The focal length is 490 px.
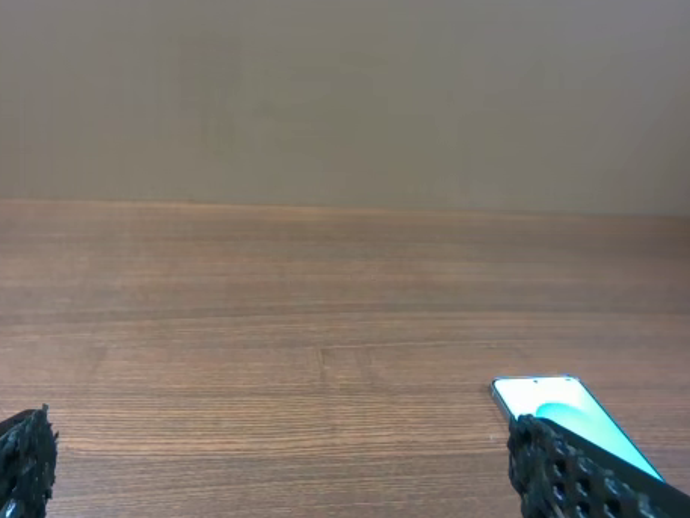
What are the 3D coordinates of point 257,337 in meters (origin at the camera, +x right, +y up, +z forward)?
(-0.071, -0.063, 0.387)

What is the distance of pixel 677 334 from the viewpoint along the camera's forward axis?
0.47m

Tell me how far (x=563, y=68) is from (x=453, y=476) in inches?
19.88

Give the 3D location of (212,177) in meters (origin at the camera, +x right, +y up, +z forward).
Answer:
(-0.163, 0.100, 0.587)

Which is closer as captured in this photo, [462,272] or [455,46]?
[462,272]

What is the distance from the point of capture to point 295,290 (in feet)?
1.49

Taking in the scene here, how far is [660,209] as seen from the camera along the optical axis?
0.74 metres

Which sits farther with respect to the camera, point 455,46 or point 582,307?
point 455,46

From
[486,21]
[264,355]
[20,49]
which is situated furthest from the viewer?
[486,21]

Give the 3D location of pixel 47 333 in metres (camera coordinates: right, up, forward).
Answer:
(-0.232, -0.058, 0.356)

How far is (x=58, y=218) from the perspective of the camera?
1.705 ft

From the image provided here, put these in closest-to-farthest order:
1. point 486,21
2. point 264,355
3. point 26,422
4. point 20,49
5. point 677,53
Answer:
point 26,422
point 264,355
point 20,49
point 486,21
point 677,53

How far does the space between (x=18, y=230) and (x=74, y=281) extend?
13.3 centimetres

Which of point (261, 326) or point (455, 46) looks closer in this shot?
point (261, 326)

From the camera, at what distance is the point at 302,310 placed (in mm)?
429

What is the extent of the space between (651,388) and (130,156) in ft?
1.83

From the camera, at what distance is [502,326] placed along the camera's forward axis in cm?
44.6

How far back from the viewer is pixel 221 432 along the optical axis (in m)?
0.30

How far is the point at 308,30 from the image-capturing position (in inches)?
20.75

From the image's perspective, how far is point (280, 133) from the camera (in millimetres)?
577

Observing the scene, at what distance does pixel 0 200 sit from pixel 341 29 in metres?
0.44

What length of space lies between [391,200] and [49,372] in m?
0.45

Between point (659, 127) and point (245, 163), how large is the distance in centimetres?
53.1
